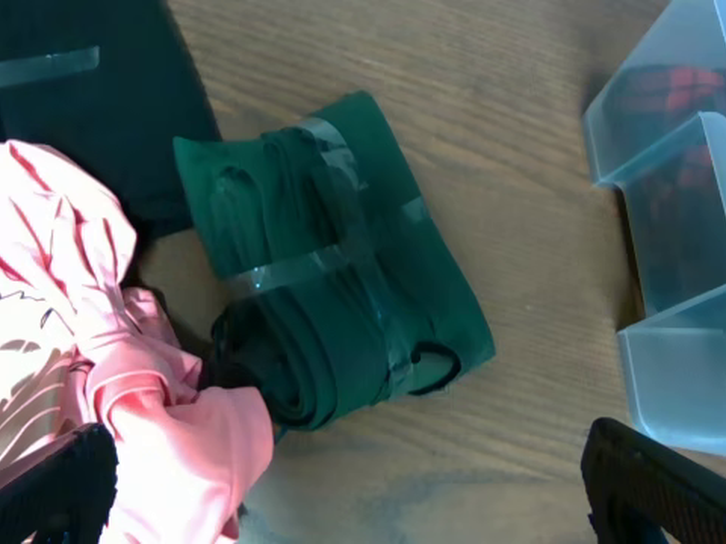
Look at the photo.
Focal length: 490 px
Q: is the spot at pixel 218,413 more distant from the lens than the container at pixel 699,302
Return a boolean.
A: false
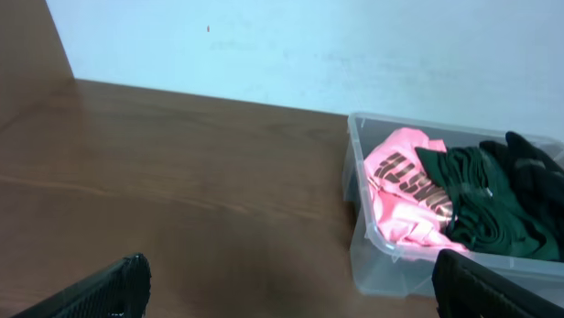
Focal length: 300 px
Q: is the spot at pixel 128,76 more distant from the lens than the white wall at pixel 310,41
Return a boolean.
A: true
